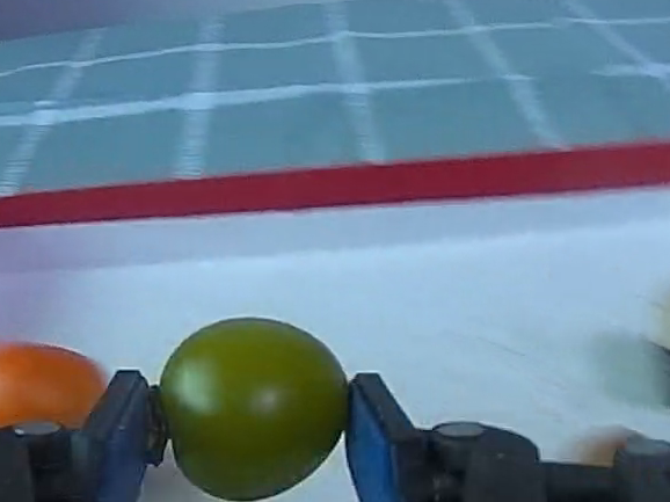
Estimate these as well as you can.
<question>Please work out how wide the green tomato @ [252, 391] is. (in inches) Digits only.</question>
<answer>1.2</answer>
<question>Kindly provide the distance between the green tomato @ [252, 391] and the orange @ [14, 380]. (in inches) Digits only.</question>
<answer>4.5</answer>
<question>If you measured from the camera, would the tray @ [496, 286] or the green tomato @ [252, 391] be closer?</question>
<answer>green tomato</answer>
